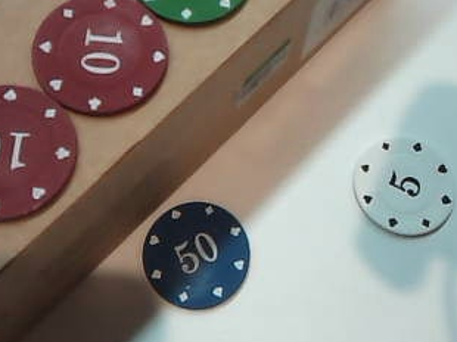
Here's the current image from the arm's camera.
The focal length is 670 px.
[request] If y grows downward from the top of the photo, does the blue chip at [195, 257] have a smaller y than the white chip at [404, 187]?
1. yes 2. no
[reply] 2
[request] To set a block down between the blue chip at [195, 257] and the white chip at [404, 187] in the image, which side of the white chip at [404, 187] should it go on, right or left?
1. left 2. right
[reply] 1
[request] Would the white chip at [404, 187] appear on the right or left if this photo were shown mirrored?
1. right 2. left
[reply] 2
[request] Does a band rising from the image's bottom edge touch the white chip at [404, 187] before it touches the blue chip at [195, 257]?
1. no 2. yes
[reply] 1
